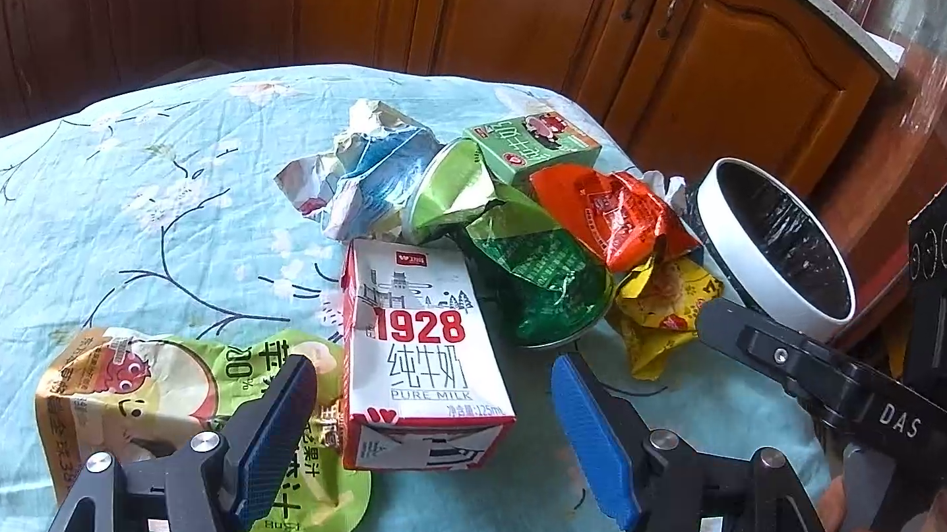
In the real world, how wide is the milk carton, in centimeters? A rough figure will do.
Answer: Roughly 4 centimetres.
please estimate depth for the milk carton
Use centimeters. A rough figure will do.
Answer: The camera is 11 centimetres from the milk carton.
